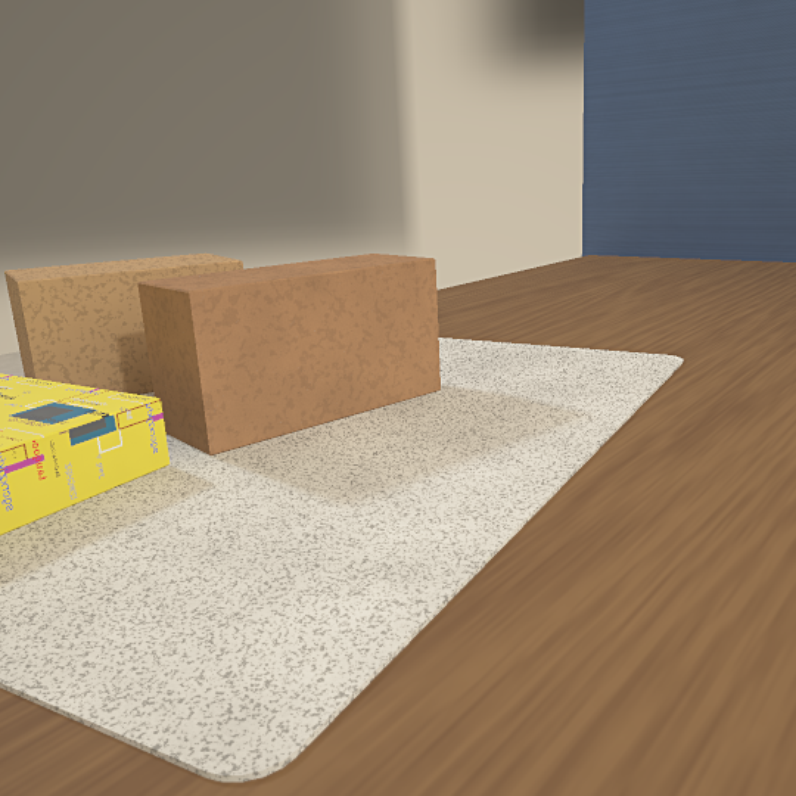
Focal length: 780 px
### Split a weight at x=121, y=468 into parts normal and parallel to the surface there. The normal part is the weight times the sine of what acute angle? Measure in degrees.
about 0°

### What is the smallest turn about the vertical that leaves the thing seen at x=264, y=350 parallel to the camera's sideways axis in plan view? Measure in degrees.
about 40°

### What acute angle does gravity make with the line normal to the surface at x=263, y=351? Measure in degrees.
about 90°

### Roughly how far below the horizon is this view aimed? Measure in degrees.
about 16°

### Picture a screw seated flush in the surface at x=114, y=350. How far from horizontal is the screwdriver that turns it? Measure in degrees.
about 0°

